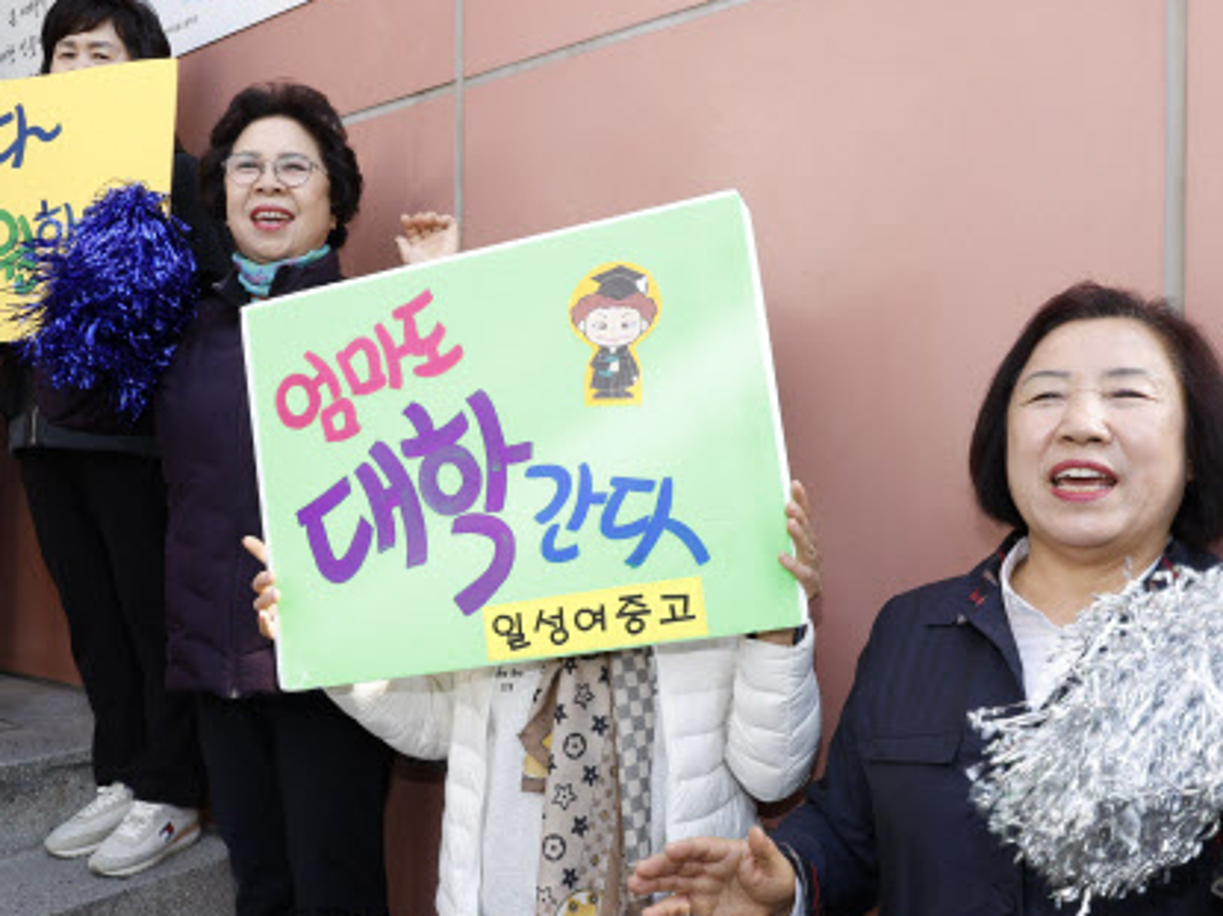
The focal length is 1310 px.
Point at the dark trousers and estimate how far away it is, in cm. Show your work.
Pixel: (116, 614)
Edge pixels: (78, 452), (163, 802)
Apparent size = √((163 - 78)² + (802 - 452)²) = 360 px
Real size ≈ 62.5 cm
Distance = focal length · real size / apparent size = 1310 · 62.5 / 360 = 227.4 cm
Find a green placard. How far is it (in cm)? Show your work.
Pixel: (526, 452)
Edge pixels: (266, 528), (773, 381)
Apparent size = √((773 - 266)² + (528 - 381)²) = 528 px
Real size ≈ 58.3 cm
Distance = focal length · real size / apparent size = 1310 · 58.3 / 528 = 144.6 cm
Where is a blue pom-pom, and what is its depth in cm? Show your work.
Pixel: (110, 298)
Edge pixels: (81, 387), (145, 189)
Apparent size = √((145 - 81)² + (387 - 189)²) = 208 px
Real size ≈ 28.9 cm
Distance = focal length · real size / apparent size = 1310 · 28.9 / 208 = 182.0 cm
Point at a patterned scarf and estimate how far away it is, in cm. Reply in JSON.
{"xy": [590, 793], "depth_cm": 151.2}
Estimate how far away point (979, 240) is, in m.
1.575
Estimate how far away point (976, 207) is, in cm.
157.8
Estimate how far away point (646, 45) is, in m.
1.900
